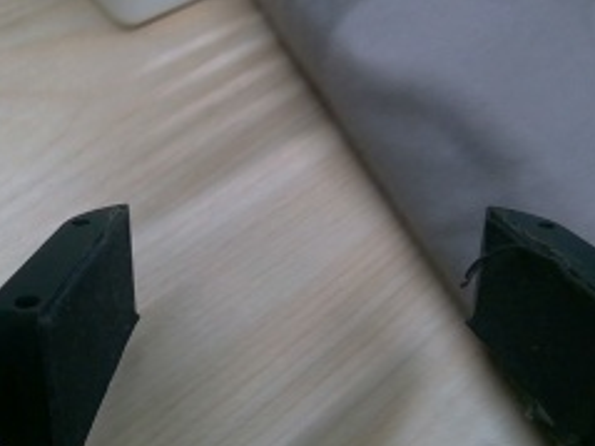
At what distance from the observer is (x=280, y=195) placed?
133mm

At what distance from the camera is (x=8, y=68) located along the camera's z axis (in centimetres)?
13.3

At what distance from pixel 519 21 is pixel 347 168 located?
0.052m

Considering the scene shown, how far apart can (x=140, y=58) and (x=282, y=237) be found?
2.51 inches

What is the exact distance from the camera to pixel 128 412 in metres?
0.104

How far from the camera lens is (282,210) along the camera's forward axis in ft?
0.429

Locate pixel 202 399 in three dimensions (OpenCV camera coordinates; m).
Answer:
(-0.019, 0.036, 0.108)

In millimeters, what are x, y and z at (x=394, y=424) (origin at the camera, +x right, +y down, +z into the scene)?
(20, 42, 114)

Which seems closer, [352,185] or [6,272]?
[6,272]

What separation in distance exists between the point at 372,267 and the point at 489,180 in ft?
0.109

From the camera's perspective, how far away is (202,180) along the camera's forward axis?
13.0 cm

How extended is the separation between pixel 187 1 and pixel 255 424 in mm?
116

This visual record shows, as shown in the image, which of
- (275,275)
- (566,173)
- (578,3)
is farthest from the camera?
(578,3)

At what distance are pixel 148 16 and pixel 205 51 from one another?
0.059 feet

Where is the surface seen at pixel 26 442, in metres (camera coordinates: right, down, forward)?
(-0.034, 0.027, 0.064)

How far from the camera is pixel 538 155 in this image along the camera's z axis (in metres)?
0.101

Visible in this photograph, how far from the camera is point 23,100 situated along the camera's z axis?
0.426ft

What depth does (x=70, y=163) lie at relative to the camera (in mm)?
125

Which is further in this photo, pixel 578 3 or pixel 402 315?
pixel 578 3

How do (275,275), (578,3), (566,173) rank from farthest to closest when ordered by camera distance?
(578,3)
(275,275)
(566,173)

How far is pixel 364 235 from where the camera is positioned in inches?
5.21

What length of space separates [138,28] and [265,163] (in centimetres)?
5.5

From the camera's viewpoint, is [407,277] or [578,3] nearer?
[407,277]
